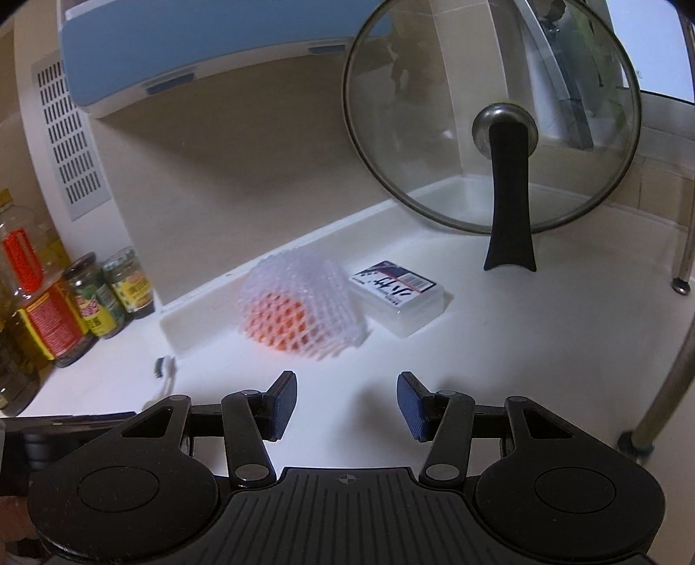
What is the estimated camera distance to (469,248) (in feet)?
1.255

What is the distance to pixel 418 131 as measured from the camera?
400 mm

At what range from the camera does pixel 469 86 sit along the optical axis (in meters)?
0.376

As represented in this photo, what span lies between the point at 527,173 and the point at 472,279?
0.126m

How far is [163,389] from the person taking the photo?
28.3cm

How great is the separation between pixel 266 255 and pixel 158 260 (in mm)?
118

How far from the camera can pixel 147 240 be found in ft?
0.884

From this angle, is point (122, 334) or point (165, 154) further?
point (122, 334)

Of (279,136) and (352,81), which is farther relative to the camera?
(279,136)

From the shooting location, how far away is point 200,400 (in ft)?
0.848

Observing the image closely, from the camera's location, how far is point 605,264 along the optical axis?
0.287 meters

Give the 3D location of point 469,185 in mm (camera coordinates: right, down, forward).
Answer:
(195, -179, 462)

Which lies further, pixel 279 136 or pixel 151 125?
pixel 279 136

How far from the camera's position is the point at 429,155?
42.4cm

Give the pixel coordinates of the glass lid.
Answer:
[435, 109]

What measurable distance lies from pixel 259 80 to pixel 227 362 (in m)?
0.287

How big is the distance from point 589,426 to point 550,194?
0.321 m

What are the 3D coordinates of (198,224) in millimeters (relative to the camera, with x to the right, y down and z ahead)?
(-146, -75, 294)

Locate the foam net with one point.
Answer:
[304, 300]
